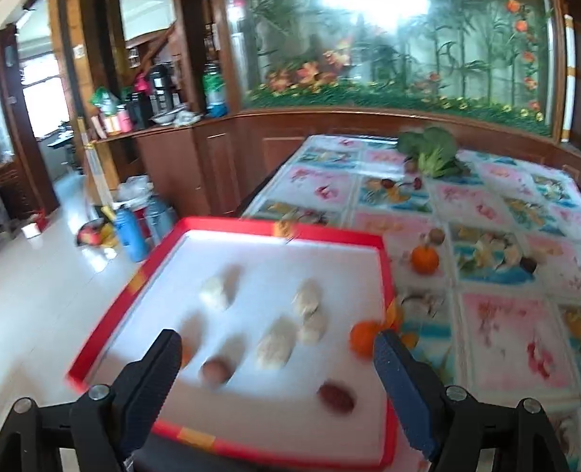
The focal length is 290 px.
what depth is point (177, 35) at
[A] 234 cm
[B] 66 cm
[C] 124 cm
C
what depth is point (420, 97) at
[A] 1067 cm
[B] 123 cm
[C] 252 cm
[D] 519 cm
B
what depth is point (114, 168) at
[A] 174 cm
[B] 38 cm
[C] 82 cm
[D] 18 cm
A
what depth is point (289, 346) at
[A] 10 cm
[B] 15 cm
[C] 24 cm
C
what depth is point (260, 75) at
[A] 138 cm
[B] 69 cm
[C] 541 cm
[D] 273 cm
A
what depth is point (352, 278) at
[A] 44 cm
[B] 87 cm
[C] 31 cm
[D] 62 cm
C
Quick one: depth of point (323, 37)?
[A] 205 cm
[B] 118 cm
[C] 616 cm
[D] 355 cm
B
